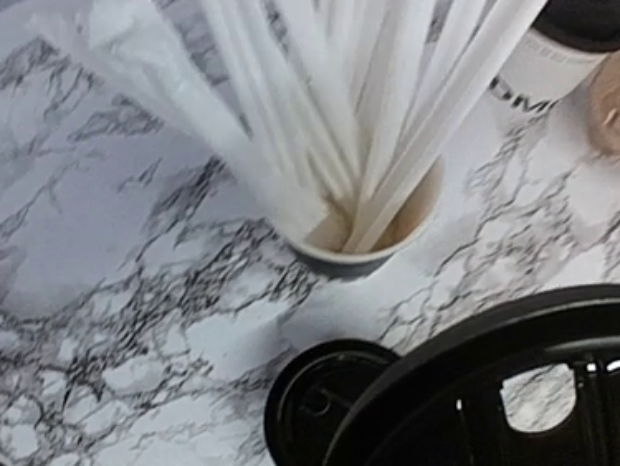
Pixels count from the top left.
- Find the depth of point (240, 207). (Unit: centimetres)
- Its depth is about 35.3 cm.
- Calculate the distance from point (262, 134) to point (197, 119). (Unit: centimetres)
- My estimate is 7.6 cm.
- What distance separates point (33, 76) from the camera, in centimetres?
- 38.6 cm or so.
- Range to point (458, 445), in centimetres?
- Its depth is about 9.4 cm.
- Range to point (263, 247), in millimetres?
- The depth is 345 mm.
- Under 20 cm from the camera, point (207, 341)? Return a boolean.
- false
